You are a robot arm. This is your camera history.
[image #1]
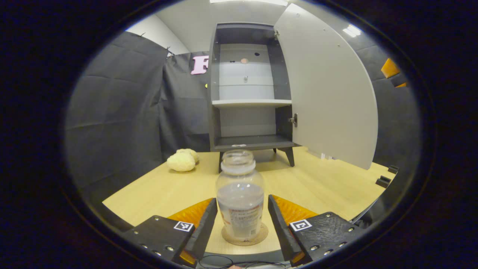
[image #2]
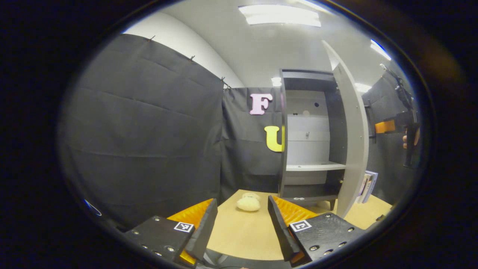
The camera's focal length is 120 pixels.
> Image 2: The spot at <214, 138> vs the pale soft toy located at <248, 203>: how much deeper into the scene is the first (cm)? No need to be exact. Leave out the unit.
71
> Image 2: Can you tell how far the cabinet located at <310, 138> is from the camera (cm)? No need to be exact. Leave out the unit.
79
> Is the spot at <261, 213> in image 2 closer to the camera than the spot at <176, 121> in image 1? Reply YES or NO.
YES
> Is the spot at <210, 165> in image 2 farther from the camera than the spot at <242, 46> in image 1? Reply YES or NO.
YES
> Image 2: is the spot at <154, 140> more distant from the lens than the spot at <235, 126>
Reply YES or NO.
NO
